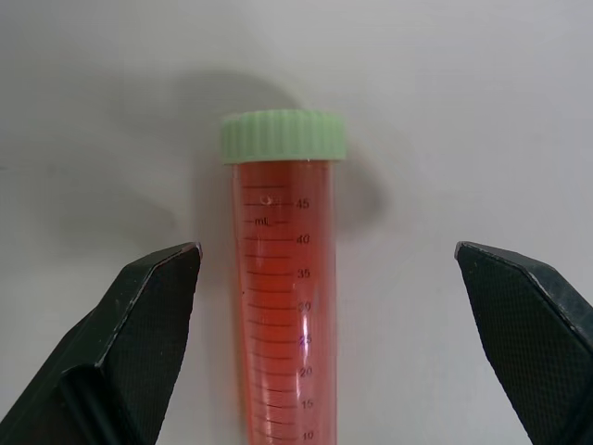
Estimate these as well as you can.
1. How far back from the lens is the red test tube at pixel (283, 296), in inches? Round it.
I'd say 4 in.
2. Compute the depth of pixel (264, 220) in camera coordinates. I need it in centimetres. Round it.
It's 10 cm away.
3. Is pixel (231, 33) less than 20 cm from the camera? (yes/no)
yes
